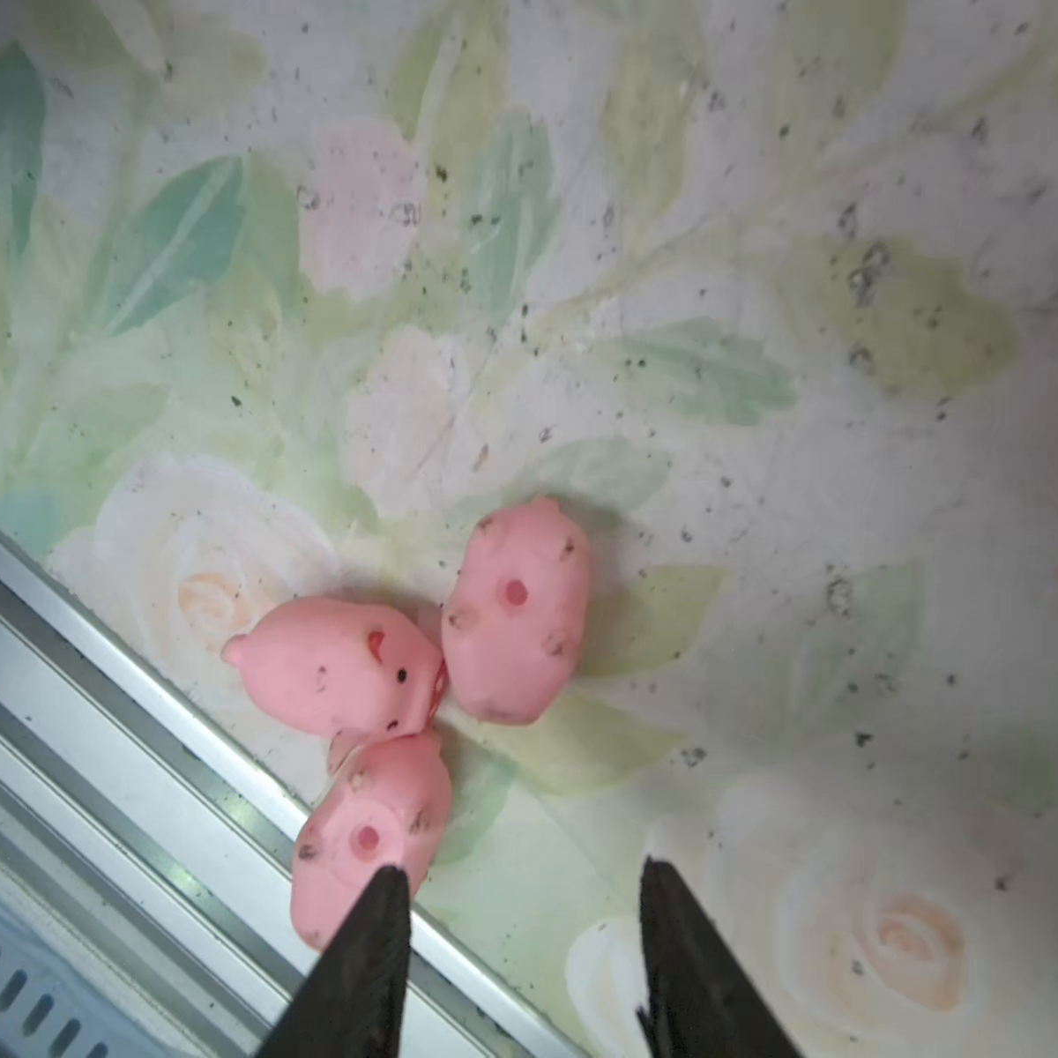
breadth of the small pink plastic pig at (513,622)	3.0 cm
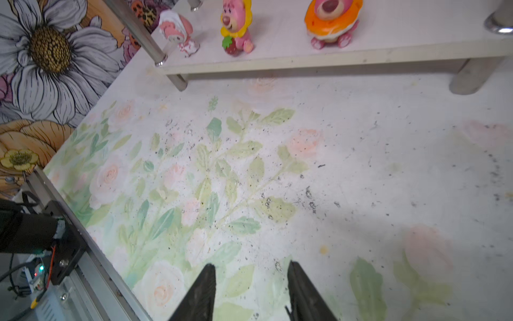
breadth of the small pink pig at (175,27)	4.3 cm
